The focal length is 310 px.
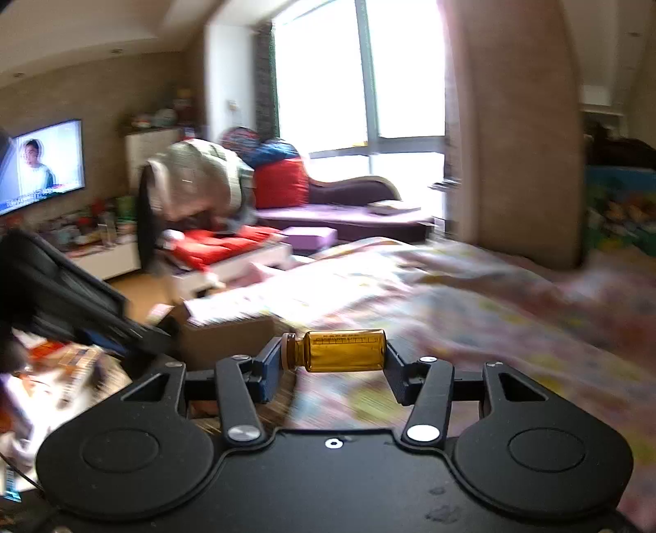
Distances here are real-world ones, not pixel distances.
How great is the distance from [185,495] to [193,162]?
1.31m

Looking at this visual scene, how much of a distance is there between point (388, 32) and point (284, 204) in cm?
148.0

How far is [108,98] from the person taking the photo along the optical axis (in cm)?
185.8

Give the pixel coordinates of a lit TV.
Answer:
[41, 163]

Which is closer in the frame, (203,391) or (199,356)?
(203,391)

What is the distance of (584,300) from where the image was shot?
0.42 m

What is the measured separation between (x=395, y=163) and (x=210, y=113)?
1495mm

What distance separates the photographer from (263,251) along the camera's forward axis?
3.364 ft

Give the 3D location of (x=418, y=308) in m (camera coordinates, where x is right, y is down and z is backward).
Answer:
(0.148, 0.067, -0.531)

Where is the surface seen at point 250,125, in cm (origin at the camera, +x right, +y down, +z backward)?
(-73.2, -124.4, -233.8)

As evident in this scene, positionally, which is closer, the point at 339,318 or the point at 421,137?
the point at 339,318

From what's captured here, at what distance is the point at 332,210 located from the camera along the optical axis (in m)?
1.82

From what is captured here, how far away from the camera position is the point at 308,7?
1904mm

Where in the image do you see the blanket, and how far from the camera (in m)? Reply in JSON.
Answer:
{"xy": [512, 311], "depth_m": 0.494}

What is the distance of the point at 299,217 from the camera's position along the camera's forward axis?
1690mm

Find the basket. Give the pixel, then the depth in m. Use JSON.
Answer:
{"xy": [221, 335], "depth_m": 0.371}

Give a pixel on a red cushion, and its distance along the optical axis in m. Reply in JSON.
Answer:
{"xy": [281, 182], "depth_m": 2.084}

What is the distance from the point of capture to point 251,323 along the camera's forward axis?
37.2cm

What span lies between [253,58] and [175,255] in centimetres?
218.4

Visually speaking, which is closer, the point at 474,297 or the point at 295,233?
the point at 474,297

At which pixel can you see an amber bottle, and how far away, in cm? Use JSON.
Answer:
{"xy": [340, 350], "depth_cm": 12.2}

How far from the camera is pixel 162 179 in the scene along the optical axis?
105.2 cm

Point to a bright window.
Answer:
(361, 74)
